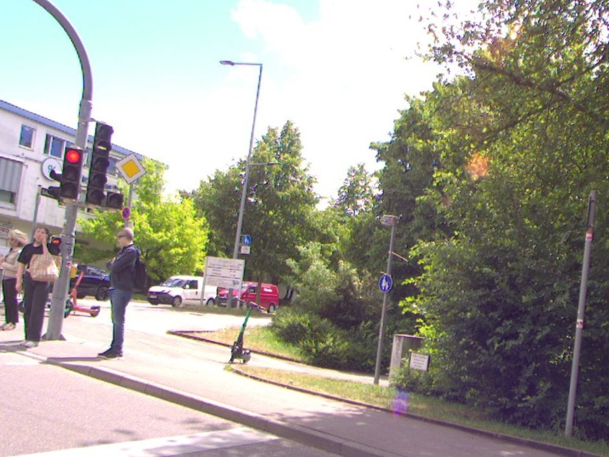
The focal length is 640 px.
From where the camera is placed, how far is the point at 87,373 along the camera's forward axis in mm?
8831

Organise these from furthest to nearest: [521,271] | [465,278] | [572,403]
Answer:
1. [465,278]
2. [521,271]
3. [572,403]

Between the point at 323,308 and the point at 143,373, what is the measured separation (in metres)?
13.6

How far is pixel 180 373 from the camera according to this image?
31.3 feet

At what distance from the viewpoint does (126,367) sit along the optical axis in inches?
376

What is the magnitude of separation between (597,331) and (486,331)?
1598mm

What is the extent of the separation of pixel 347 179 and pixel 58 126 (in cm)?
2152

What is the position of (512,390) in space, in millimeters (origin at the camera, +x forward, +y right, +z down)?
(8650, 2925, 2193)

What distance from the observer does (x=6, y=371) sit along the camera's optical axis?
8550 millimetres

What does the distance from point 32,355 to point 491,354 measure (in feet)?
21.7

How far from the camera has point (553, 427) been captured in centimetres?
844

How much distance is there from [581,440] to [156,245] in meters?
41.0

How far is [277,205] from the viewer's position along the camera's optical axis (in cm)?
3072

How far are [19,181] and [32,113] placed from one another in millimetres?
4540

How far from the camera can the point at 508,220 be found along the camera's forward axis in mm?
8956

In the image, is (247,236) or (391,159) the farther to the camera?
(247,236)

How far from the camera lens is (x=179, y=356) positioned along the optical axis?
12440 millimetres

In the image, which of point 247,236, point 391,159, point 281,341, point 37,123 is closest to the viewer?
point 281,341

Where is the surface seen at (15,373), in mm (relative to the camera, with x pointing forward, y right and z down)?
(8434, -3463, 1735)

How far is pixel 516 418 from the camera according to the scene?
8.61 metres

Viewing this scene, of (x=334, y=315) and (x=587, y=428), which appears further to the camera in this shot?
(x=334, y=315)

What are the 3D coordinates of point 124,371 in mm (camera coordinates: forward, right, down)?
(8713, -2289, 1803)

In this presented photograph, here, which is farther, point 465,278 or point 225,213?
point 225,213
